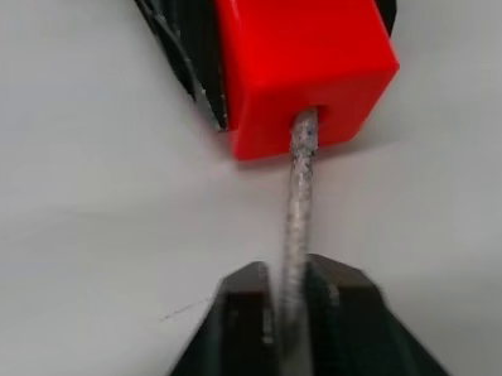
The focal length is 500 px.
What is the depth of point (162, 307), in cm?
9.8
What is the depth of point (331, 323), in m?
0.073
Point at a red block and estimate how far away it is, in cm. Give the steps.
Pixel: (304, 34)
Endpoints: (225, 57), (387, 38)
Apparent span = √((387 − 225)² + (57 − 38)²) = 163 px
Physical span ≈ 3.0 cm
Depth = focal length × physical span ÷ apparent span = 500 × 3.0 ÷ 163 = 9.2 cm
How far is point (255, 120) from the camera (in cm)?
9.3
